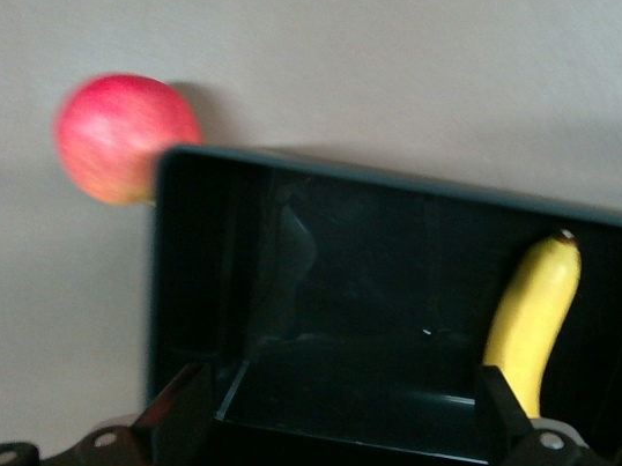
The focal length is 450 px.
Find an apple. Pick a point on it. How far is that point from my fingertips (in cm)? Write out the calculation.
Where the fingertips would meet: pixel (343, 389), depth ≈ 16.4 cm
Apple: pixel (117, 123), depth ≈ 23.7 cm
Ahead = object depth - fingertip depth = 23.7 - 16.4 = 7.3 cm
Right of the fingertips ≈ -12.5 cm
Down from the fingertips ≈ -11.4 cm
Total distance = √(ahead² + right² + down²) = √(7.3² + (-12.5)² + (-11.4)²) = 18.4 cm
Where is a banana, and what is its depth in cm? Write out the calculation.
Position in the image: (541, 290)
Edge pixels: (497, 309), (560, 328)
Size in the image = √((560 - 497)² + (328 - 309)²) = 66 px
Real size ≈ 4.1 cm
Depth = focal length × real size / size in the image = 450 × 4.1 / 66 = 28.0 cm
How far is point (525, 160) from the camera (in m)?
0.304
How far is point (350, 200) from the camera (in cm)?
31.2
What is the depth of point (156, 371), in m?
0.244
